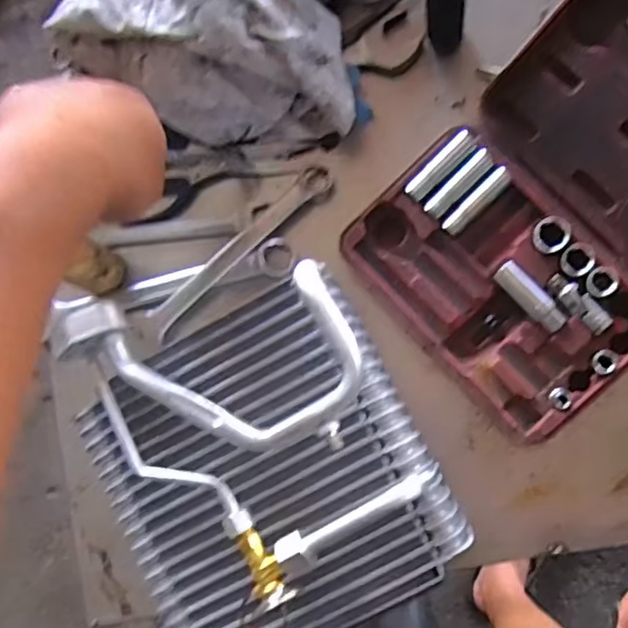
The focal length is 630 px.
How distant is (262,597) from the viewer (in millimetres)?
404

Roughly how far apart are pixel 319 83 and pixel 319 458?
0.293 meters

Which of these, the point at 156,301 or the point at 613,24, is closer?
the point at 613,24

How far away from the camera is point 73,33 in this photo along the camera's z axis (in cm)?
52.9

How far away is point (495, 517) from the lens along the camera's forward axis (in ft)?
1.655

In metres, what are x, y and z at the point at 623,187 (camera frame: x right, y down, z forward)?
(0.241, -0.097, 0.496)

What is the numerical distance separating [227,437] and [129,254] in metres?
0.250

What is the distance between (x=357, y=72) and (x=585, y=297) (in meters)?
0.269

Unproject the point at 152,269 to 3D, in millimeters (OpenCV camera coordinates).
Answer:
(-154, -40, 625)

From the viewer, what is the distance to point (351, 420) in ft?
1.480

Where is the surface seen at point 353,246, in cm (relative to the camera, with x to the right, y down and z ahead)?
(3.3, -5.4, 52.9)

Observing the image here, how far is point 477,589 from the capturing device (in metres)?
1.141

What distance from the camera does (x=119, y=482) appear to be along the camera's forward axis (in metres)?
0.476

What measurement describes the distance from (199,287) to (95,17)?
8.36 inches

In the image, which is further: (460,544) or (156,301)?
(156,301)

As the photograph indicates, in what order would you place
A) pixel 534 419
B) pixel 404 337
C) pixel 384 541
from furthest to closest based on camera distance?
pixel 404 337
pixel 534 419
pixel 384 541

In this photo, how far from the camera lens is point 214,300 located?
55.6 centimetres

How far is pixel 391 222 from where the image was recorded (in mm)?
536

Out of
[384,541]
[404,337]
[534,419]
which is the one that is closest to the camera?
[384,541]

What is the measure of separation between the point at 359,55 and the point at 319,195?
0.119m

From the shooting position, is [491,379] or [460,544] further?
[491,379]

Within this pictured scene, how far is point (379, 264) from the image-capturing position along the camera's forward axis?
52.7cm

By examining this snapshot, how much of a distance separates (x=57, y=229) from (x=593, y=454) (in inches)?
16.61
